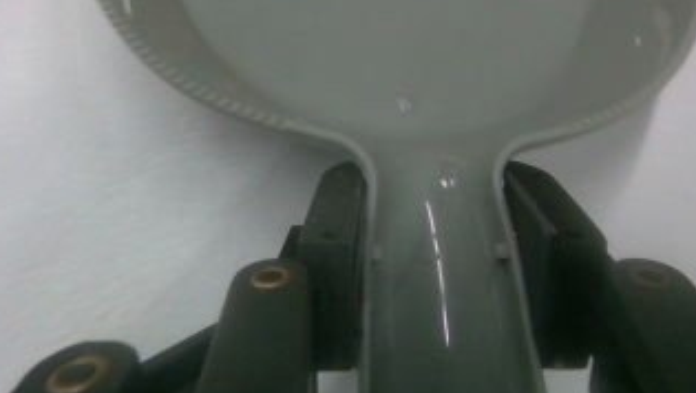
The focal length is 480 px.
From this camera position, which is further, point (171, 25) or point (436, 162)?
point (171, 25)

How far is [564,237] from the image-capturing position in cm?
6.9

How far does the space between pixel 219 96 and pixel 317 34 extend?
0.07m

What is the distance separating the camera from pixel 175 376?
0.212ft

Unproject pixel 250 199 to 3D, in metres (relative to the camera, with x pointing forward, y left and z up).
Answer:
(0.148, 0.029, -0.001)

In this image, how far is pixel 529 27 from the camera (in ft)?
0.52

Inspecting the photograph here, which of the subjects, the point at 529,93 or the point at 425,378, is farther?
the point at 529,93

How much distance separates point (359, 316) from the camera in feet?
0.25

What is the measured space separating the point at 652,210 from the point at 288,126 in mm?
121

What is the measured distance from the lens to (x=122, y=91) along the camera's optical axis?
0.525 ft

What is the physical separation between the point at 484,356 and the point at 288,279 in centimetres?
3.1

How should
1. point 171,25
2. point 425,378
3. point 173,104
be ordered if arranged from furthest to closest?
point 173,104
point 171,25
point 425,378

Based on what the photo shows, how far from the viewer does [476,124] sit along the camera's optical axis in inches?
5.44

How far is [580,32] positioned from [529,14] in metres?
0.02

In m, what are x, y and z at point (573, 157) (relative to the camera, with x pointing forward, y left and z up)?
(0.152, -0.074, 0.013)

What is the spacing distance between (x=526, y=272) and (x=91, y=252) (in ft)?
0.40

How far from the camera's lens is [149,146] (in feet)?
0.50

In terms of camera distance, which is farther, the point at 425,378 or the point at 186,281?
the point at 186,281

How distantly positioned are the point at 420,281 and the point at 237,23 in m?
0.11

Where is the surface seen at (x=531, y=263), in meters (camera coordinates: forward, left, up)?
(0.076, -0.030, -0.011)

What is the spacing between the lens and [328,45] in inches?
6.04

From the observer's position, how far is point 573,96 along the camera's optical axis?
134 mm

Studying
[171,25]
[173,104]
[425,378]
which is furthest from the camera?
[173,104]
